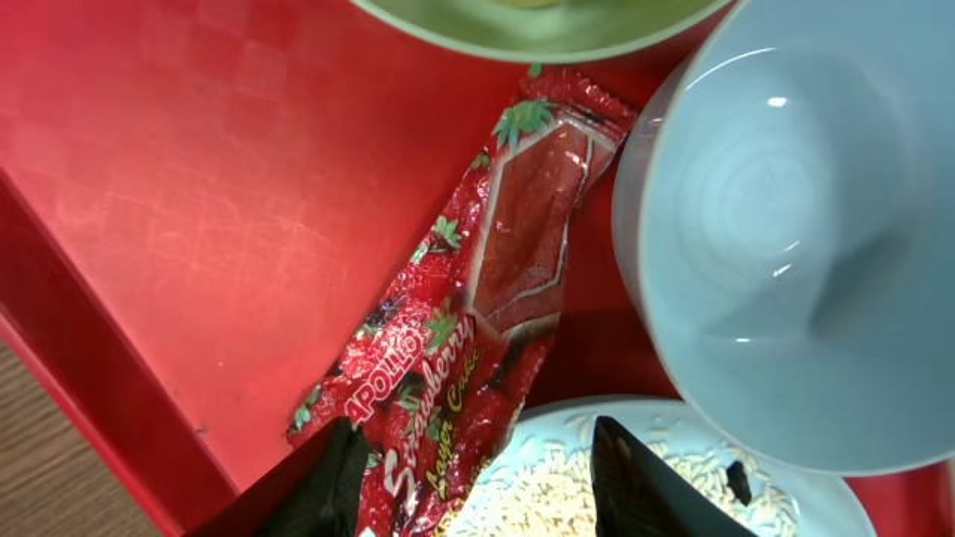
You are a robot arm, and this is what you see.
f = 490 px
<question>Seen in this image, does the red tray near column 243, row 134 lie left or right of the gripper? Format: JSON</question>
<answer>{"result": "left"}</answer>
<question>Vertically in the frame, which direction is the red tray near column 243, row 134 from the red-and-white wrapper: down or up? Format: JSON</question>
<answer>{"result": "up"}</answer>
<question>Horizontally speaking, would a leftward step take the gripper away from the green bowl near column 634, row 21? Format: JSON</question>
<answer>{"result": true}</answer>
<question>Toward which side of the frame must the green bowl near column 634, row 21 be moved to get to the red-and-white wrapper? Say left or right. Format: JSON</question>
<answer>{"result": "left"}</answer>
<question>In the photo, is the light blue plate near column 555, row 424 right or left of the red tray near column 243, row 134? Format: JSON</question>
<answer>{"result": "right"}</answer>
<question>Relative to the light blue plate near column 555, row 424, is the green bowl near column 634, row 21 farther from or closer to the camera? Format: JSON</question>
<answer>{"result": "closer"}</answer>
<question>Down or up: in the picture, where is the light blue plate near column 555, row 424 compared with the red tray near column 243, row 134? Format: JSON</question>
<answer>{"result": "down"}</answer>
